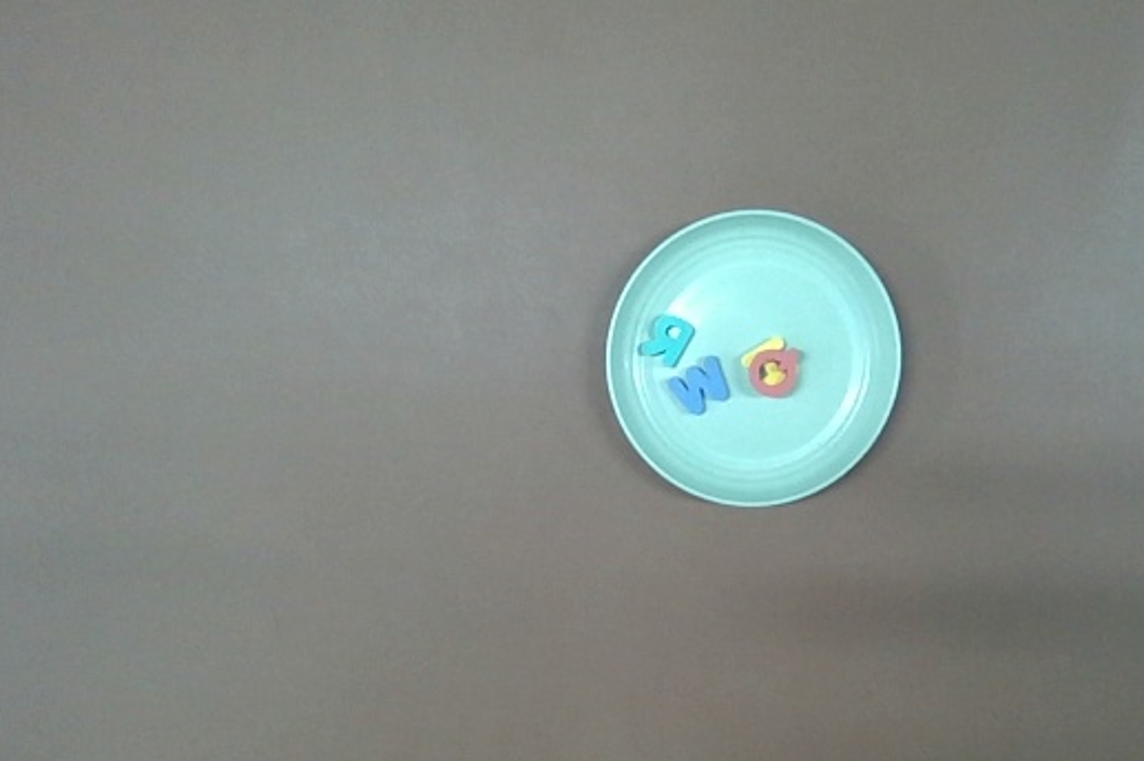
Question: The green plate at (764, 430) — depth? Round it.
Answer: 61 cm

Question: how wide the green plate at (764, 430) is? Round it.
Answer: 20 cm

